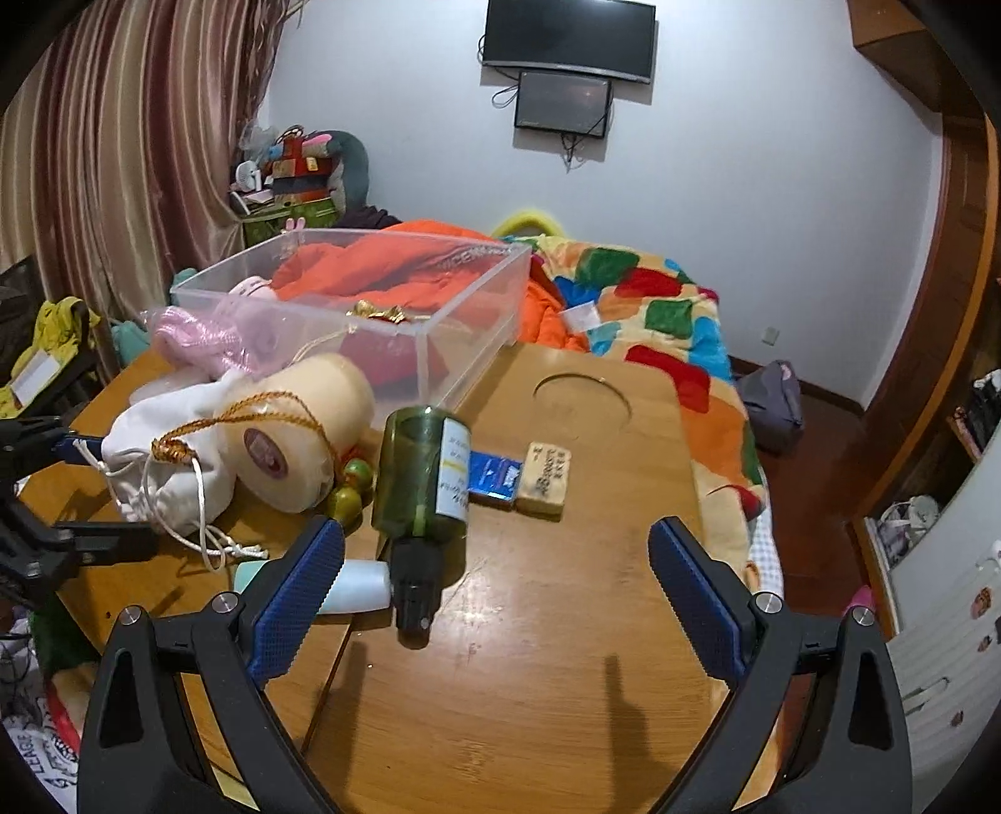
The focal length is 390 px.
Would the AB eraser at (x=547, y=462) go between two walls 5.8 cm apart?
Yes.

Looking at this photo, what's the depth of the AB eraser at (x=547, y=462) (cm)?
20.2

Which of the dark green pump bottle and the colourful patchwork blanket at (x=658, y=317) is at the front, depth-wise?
dark green pump bottle

